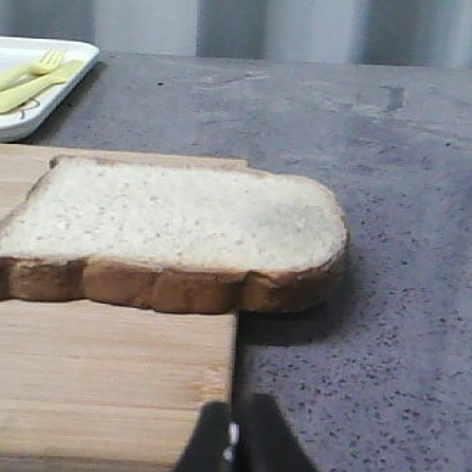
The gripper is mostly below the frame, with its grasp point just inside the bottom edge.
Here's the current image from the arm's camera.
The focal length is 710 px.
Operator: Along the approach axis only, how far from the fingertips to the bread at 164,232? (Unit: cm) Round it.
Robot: About 17cm along the axis.
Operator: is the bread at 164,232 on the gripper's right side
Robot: no
